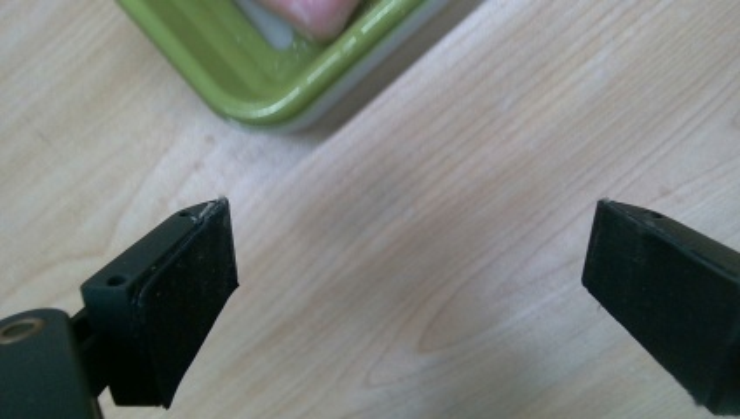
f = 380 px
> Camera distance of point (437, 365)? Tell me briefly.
Point (437, 365) appears at a camera distance of 161 mm.
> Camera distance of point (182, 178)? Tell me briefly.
Point (182, 178) appears at a camera distance of 155 mm.
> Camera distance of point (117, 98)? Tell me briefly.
Point (117, 98) appears at a camera distance of 152 mm.
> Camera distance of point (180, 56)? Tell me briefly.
Point (180, 56) appears at a camera distance of 116 mm.
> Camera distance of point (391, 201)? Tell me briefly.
Point (391, 201) appears at a camera distance of 152 mm.
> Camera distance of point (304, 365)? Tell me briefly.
Point (304, 365) appears at a camera distance of 165 mm.
